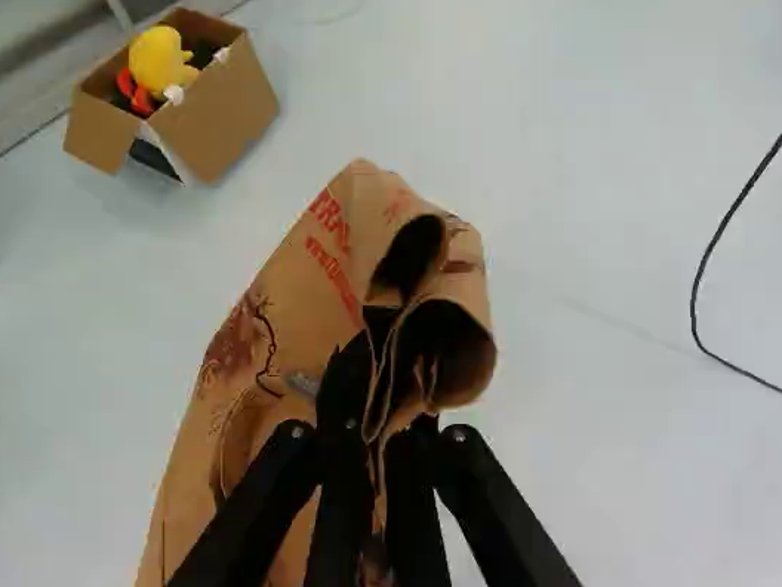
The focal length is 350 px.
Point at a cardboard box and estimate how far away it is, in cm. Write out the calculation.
Pixel: (225, 110)
Edge pixels: (100, 169), (252, 47)
Apparent size = sqrt((252 - 100)^2 + (169 - 47)^2) = 195 px
Actual size: about 59.1 cm
Depth = focal length * actual size / apparent size = 350 * 59.1 / 195 = 106.1 cm
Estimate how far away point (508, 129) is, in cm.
136.2
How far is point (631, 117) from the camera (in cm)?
139.5
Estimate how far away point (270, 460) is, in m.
0.114
